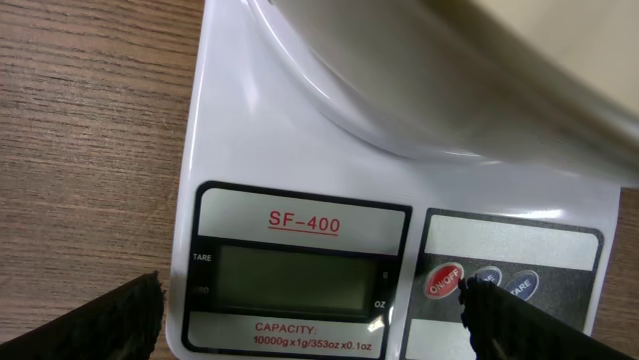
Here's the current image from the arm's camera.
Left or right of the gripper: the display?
To center on the display, the arm must translate left.

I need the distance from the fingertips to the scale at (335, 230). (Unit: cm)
The distance from the fingertips to the scale is 2.1 cm.

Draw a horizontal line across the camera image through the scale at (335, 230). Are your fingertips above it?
No.

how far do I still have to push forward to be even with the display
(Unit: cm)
The display lies ahead of the gripper tips, along the gripper axis, by 0.8 cm.

